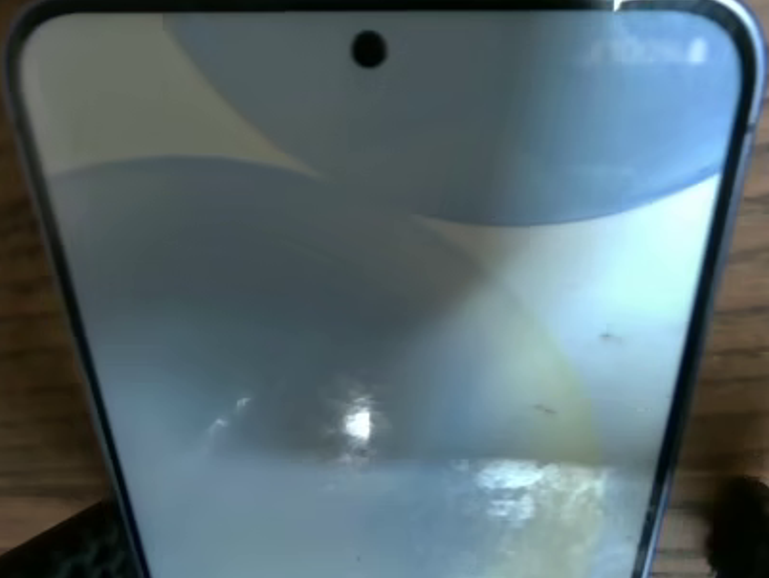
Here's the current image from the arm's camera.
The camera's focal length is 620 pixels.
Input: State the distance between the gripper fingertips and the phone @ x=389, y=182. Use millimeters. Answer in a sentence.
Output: The distance from the fingertips to the phone @ x=389, y=182 is 56 mm.
